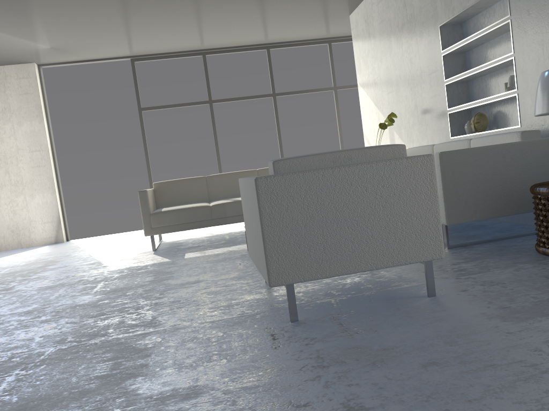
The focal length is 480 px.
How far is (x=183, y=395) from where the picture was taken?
1.37 m

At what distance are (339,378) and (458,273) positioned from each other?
1202mm

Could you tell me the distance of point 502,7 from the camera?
11.9 feet

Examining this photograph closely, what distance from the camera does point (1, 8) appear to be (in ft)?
15.0

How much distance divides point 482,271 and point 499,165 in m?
0.87

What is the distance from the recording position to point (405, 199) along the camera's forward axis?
6.33 ft

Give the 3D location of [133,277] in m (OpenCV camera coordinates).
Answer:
(-0.98, 0.50, 3.32)

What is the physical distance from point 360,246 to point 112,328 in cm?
117

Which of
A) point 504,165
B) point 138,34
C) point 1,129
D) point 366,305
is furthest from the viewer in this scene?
point 1,129

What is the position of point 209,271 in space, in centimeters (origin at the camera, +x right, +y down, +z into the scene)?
(-43, 44, 319)

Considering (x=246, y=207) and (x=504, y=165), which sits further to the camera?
(x=504, y=165)

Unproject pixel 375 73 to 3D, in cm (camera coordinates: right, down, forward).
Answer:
(120, -158, 569)

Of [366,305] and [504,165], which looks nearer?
[366,305]

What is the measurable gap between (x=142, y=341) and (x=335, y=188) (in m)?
0.99

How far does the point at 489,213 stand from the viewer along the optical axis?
285cm

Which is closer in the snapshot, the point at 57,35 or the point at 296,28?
the point at 57,35

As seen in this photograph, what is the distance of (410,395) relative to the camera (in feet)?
3.96

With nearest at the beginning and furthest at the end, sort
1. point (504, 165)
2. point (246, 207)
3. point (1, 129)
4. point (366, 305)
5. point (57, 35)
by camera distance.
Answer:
point (366, 305) → point (246, 207) → point (504, 165) → point (57, 35) → point (1, 129)

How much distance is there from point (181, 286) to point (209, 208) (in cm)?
182

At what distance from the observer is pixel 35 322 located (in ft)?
7.96

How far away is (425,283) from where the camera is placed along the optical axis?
2.21 meters

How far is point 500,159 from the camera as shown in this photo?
112 inches

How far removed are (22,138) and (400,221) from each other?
20.1 feet
